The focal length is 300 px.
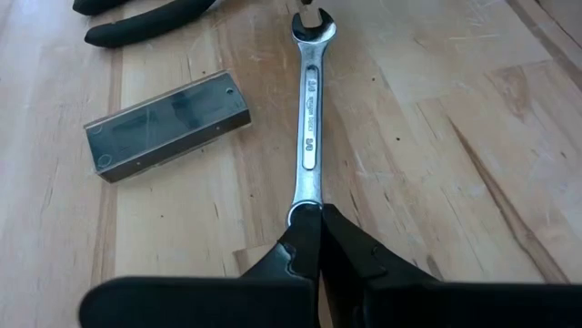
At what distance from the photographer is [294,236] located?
0.077m

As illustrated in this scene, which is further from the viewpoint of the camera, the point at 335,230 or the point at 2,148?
the point at 2,148

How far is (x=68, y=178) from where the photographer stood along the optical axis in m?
0.123

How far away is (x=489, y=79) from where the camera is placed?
0.484ft

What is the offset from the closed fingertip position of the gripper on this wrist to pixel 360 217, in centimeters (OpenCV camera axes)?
(1.7, 0.2, 0.8)

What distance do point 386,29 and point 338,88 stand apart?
0.167ft

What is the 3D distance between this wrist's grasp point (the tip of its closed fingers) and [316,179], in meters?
0.016

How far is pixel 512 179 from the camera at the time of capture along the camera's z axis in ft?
0.408

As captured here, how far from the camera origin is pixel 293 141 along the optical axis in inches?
5.17

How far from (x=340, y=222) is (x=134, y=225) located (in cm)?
8.1

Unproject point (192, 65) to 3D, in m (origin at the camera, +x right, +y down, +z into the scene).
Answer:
(-0.051, -0.051, 0.150)

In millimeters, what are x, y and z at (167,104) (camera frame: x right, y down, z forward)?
(-53, -26, 125)

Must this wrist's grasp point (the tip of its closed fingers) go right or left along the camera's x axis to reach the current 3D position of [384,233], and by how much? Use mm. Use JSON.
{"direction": "right", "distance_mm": 25}

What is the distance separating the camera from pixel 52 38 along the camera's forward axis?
0.157 metres

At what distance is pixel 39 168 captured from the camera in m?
0.124

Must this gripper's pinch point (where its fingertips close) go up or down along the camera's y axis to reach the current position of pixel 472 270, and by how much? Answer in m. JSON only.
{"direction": "down", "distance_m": 0.020}

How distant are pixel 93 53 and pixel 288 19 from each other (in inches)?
4.17

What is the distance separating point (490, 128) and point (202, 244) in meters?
0.137

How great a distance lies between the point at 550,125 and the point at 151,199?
0.598ft

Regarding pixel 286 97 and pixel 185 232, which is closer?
pixel 185 232

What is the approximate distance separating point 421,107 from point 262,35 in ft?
0.299

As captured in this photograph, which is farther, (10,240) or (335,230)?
(10,240)

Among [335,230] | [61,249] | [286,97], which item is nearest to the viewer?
[335,230]

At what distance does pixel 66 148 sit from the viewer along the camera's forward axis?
12.9 cm

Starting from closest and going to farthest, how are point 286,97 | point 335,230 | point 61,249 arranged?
point 335,230, point 61,249, point 286,97

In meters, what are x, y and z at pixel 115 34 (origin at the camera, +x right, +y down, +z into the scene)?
(-0.092, -0.069, 0.152)

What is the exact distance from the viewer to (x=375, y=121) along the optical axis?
13.6 cm
